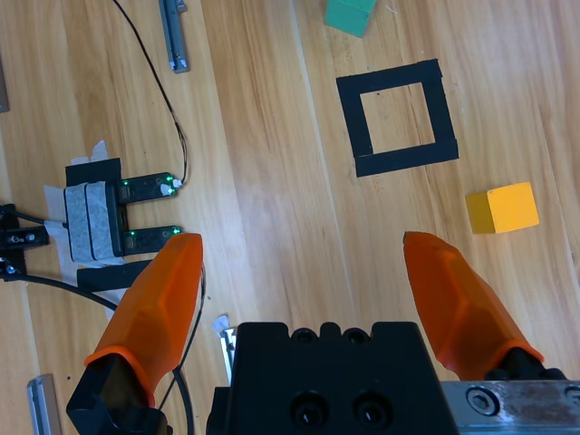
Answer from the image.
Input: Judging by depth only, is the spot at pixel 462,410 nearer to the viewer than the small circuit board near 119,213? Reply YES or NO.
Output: YES
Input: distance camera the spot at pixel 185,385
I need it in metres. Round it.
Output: 0.34 metres
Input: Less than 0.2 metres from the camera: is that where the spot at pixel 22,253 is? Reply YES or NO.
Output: NO
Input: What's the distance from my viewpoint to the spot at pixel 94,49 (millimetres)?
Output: 360 millimetres
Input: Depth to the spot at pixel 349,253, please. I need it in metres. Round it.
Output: 0.35 metres
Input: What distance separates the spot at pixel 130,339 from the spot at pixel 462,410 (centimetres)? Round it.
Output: 8 centimetres
